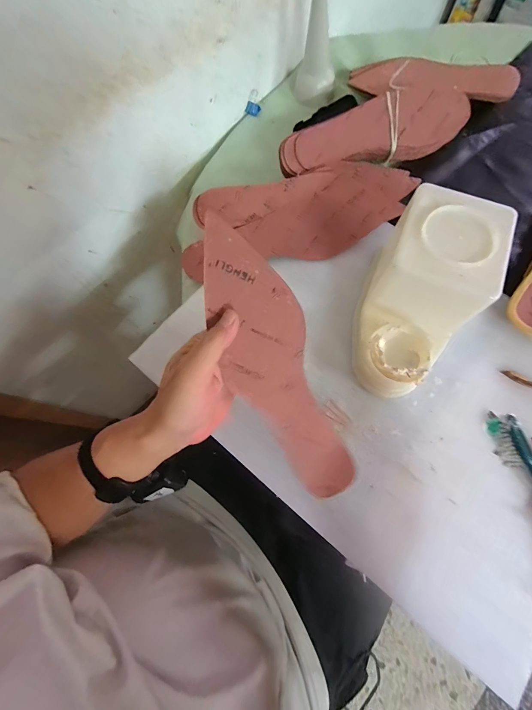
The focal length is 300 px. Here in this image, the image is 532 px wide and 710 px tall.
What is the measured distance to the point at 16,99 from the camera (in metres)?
0.303

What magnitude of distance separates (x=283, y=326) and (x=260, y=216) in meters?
0.234

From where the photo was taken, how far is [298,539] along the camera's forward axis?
42.6cm

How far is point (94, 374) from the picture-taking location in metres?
0.706

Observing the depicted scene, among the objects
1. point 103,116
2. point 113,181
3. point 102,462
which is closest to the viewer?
point 102,462

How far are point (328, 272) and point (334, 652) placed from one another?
506 millimetres

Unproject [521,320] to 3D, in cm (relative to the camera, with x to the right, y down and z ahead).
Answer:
(30.6, -4.1, 35.6)

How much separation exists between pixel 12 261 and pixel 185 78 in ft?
1.167

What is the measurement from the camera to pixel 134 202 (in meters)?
0.490

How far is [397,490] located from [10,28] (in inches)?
22.87

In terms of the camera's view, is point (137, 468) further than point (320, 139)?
No

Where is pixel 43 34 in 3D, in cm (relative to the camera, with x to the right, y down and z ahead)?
(-22.0, -31.7, 29.4)

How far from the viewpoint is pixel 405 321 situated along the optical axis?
0.308 metres

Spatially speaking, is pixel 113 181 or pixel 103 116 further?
pixel 113 181

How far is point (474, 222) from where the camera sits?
280 millimetres

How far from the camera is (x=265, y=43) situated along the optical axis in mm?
477

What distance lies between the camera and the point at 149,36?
1.184 ft

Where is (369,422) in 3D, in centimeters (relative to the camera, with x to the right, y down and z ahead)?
(11.7, 7.6, 33.5)

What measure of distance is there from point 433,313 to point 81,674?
0.428 metres

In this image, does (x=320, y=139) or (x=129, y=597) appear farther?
(x=320, y=139)

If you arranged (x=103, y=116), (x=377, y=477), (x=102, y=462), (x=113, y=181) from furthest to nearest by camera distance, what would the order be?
(x=113, y=181) → (x=103, y=116) → (x=377, y=477) → (x=102, y=462)

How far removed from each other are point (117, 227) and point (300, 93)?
0.393 meters

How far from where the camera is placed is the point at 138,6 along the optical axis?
334 mm
